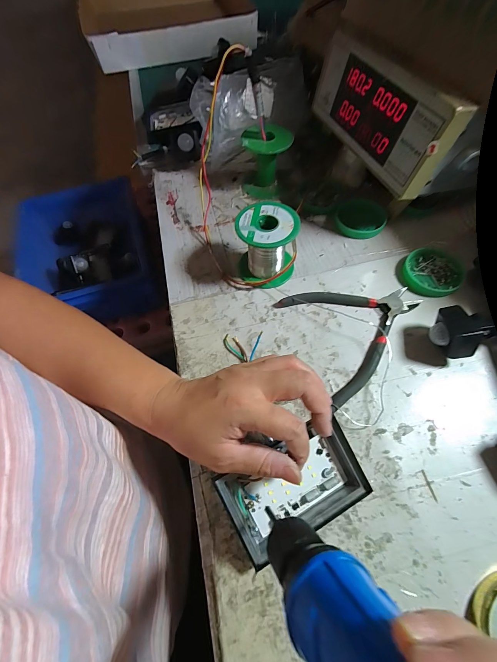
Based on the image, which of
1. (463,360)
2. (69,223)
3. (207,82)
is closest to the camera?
(463,360)

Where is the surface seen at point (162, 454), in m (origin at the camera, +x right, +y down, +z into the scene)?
(-0.120, 0.172, 0.393)

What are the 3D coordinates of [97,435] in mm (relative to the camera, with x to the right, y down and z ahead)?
(-113, 79, 213)

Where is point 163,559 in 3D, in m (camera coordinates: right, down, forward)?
(-0.075, 0.203, 0.251)

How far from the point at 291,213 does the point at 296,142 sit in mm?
242

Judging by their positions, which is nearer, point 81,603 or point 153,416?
point 81,603

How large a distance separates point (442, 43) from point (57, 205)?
2.554 ft

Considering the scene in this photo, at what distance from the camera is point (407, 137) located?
0.291 m

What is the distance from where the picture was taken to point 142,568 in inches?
9.25

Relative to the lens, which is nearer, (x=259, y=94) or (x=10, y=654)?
(x=10, y=654)

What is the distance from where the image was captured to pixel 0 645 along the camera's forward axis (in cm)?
11.5

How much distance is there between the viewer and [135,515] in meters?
0.232

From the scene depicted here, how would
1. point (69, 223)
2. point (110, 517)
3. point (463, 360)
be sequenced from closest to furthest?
point (110, 517) < point (463, 360) < point (69, 223)

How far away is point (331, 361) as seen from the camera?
0.300 m

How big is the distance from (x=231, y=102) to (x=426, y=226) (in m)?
0.329

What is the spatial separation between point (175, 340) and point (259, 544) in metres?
0.206

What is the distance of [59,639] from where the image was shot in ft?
0.443

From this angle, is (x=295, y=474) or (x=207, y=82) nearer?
(x=295, y=474)

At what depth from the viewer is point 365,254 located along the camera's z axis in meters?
0.368

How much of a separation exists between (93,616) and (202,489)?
10.6 cm

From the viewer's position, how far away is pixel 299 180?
43.4cm

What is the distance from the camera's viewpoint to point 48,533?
0.155 m

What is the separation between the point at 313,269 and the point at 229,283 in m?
0.108
